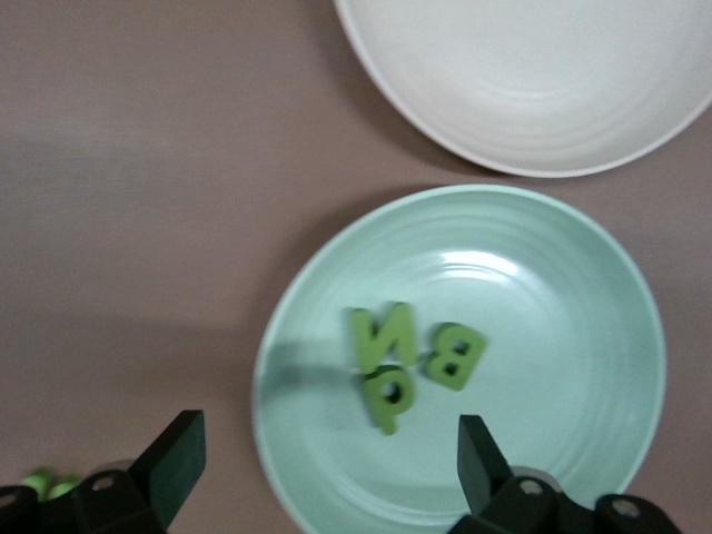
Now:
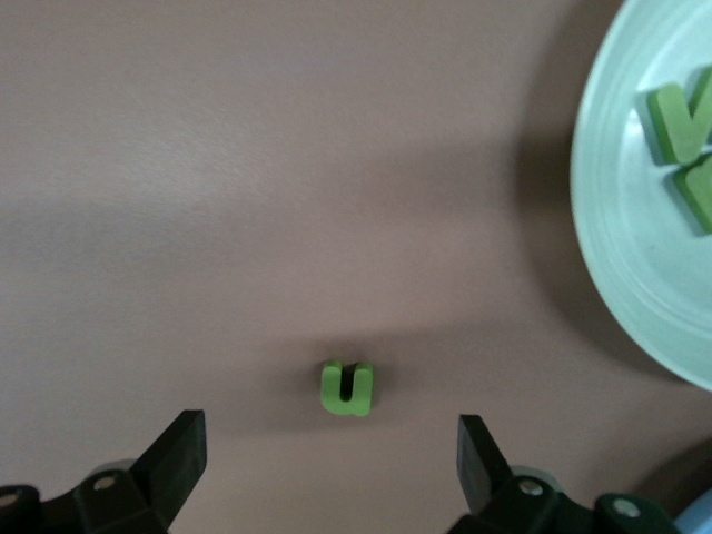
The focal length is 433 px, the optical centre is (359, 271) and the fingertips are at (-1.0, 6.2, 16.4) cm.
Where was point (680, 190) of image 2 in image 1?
[362, 390]
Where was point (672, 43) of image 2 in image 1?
[378, 277]
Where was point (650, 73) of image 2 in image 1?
[354, 296]
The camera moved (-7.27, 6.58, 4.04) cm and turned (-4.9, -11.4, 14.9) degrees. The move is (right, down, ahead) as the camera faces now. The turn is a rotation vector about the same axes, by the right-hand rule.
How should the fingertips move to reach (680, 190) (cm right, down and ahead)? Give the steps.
Same point in image 1: (362, 390)
Lens distortion: small
With the camera's turn undone = (362, 390) rotated by (4.9, 11.4, -14.9) degrees = (474, 338)
Shift in x = 474 - 680 = -206 px
Pixels from centre = 474 - 359 = 115 px
Depth = (focal length * move right - pixels from centre * move ahead) / shift = (433 * (-7.27) - 115 * 4.04) / (-206) = (-3147.91 - 464.6) / (-206) = -3612.51 / (-206) = 17.5 cm
Right of the camera ≈ 13.1 cm
Down from the camera ≈ -3.3 cm
Offset = (right, down, depth) - fingertips = (13.1, -3.3, 17.5) - (-1.0, 6.2, 16.4) = (14.1, -9.5, 1.1) cm
If I closed now, would that point be between the fingertips? no
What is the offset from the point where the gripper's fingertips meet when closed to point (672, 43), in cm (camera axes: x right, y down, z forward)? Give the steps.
Same point in image 1: (378, 277)
Lens distortion: small
With the camera's turn undone = (378, 277) rotated by (4.9, 11.4, -14.9) degrees = (462, 223)
Shift in x = 462 - 672 = -210 px
Pixels from centre = 462 - 359 = 103 px
Depth = (focal length * move right - pixels from centre * move ahead) / shift = (433 * (-7.27) - 103 * 4.04) / (-210) = (-3147.91 - 416.12) / (-210) = -3564.03 / (-210) = 17.0 cm
Right of the camera = (x - centre x) * depth / focal length = (672 - 359) * 17.0 / 433 = 12.3 cm
Down from the camera = (y - centre y) * depth / focal length = (43 - 271) * 17.0 / 433 = -9.0 cm
Offset = (right, down, depth) - fingertips = (12.3, -9.0, 17.0) - (-1.0, 6.2, 16.4) = (13.3, -15.2, 0.6) cm
If I closed now, would that point be between the fingertips? no
